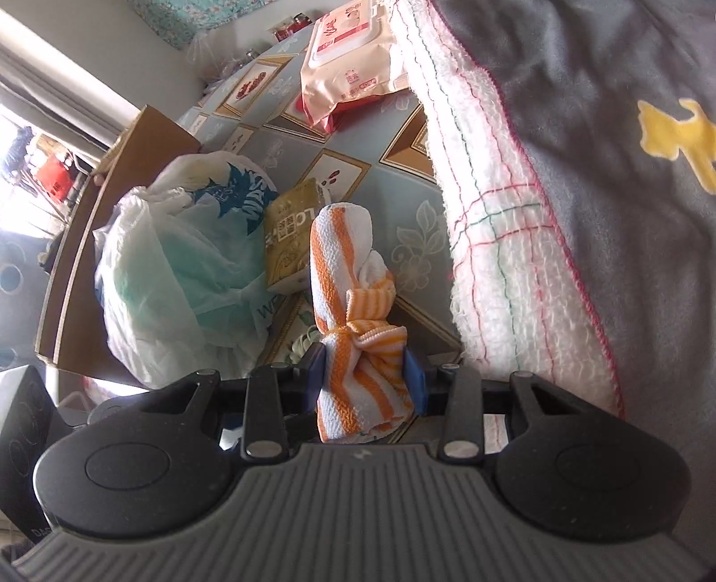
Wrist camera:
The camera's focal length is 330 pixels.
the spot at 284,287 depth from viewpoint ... 23.9 centimeters
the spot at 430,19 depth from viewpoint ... 20.0 centimeters
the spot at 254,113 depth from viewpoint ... 42.0 centimeters
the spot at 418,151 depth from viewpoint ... 23.7 centimeters
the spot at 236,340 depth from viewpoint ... 23.6 centimeters
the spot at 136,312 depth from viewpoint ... 20.4 centimeters
